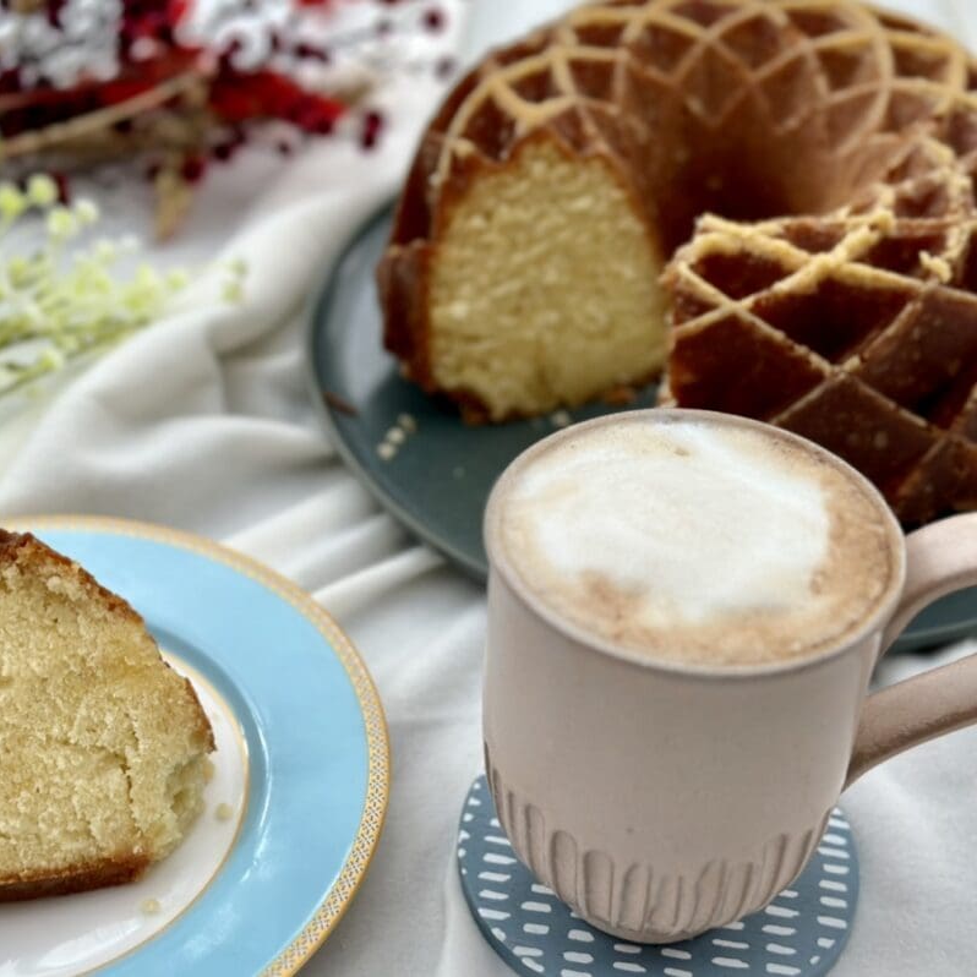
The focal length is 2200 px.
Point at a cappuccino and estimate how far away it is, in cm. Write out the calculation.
Position in the image: (698, 538)
Edge pixels: (491, 512), (893, 568)
Size in pixels = sqrt((893 - 491)^2 + (568 - 512)^2) = 406 px
Physical size: about 7.9 cm
Distance from the camera = focal length * physical size / size in pixels = 2200 * 7.9 / 406 = 42.8 cm
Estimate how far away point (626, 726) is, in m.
0.419
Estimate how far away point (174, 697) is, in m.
0.496
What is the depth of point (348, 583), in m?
0.592
